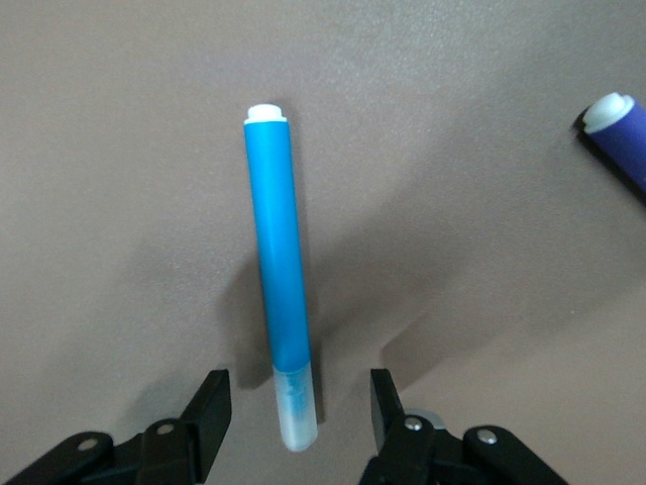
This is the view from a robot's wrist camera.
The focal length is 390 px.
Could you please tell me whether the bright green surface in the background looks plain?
The surface does look plain, but it is a greyish beige rather than bright green.
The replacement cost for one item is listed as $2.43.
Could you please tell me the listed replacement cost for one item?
The listed replacement cost is $2.43.
how far the spot at pixel (500, 427) from the blue marker near (278, 254)
8.7 cm
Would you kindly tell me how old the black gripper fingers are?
Sorry, I can't tell their age.
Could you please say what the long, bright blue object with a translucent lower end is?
It appears to be a marker with its cap on.
